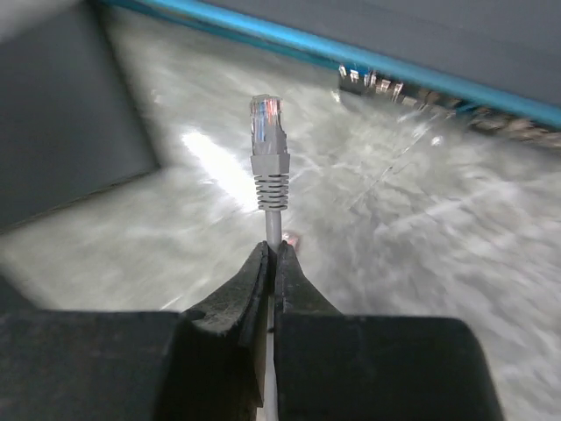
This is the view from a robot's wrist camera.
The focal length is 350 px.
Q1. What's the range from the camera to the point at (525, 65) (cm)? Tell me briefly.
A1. Estimated at 13.5 cm.

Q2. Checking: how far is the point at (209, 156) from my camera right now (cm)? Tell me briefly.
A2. 20.5 cm, roughly.

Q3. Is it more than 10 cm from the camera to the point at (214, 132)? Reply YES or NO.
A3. YES

